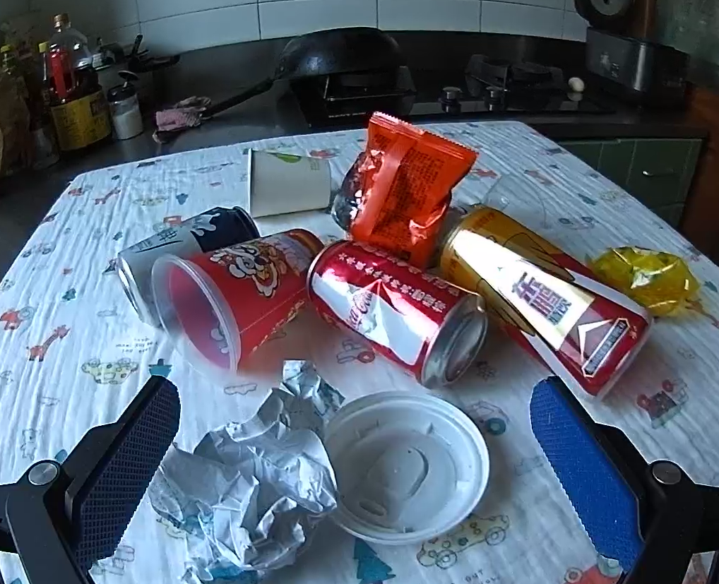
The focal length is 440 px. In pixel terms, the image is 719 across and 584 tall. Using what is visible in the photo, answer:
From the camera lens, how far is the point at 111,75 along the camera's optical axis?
2.327ft

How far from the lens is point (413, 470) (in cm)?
22.2

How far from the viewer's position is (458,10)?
105.5 cm

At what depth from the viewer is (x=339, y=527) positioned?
20.3 centimetres

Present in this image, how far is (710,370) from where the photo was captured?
25.8 centimetres

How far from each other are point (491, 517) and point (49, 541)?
210mm

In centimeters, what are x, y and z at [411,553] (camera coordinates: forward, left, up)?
(19.0, -2.6, -13.2)

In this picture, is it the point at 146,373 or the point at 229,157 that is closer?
the point at 146,373

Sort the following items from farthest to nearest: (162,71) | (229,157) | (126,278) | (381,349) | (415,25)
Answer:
(415,25), (162,71), (229,157), (126,278), (381,349)

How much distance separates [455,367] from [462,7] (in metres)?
1.207

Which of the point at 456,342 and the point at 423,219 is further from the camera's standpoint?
the point at 423,219

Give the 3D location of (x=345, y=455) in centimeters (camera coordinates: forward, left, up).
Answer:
(22.8, 0.7, -9.0)

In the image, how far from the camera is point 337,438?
0.758 ft

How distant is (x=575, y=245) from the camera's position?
1.303ft

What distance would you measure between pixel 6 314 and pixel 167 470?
0.309m

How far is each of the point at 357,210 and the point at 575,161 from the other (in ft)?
1.428

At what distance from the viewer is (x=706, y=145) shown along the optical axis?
918mm

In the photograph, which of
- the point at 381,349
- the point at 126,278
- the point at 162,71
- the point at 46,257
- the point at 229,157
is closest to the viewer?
the point at 381,349

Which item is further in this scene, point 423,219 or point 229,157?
point 229,157

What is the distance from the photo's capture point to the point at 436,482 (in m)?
0.217

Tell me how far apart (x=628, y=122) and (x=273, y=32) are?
0.929 m

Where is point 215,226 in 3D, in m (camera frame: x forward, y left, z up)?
(0.318, 0.110, 0.049)
